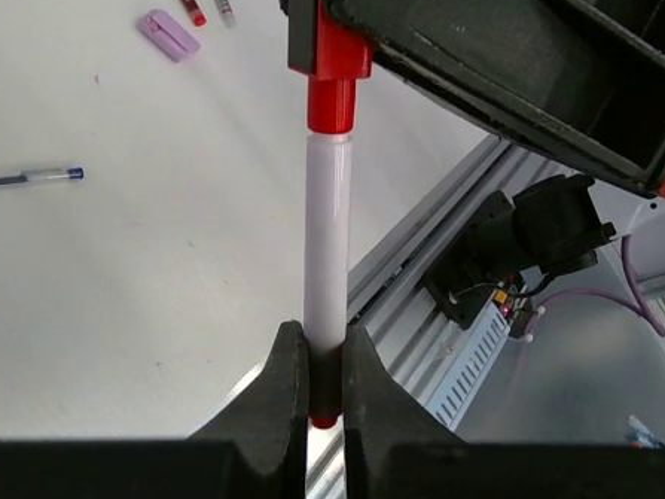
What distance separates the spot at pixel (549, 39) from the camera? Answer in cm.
Depth: 11.3 centimetres.
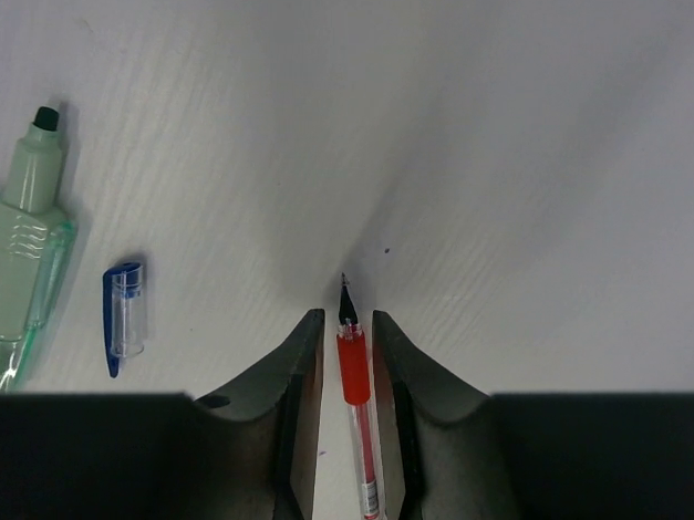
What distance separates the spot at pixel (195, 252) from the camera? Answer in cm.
Depth: 14.5 centimetres.
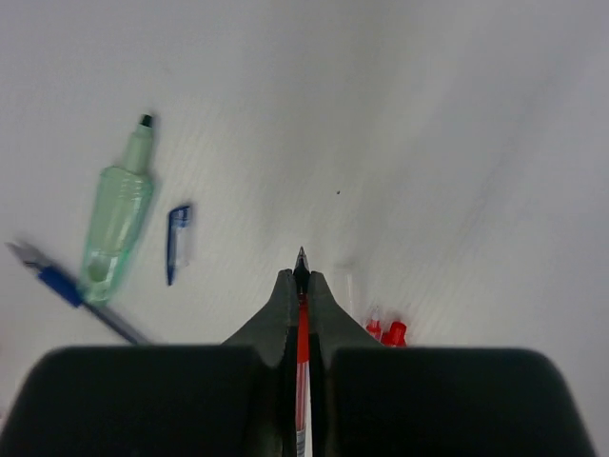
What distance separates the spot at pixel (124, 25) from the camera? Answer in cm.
Depth: 18.9 centimetres.
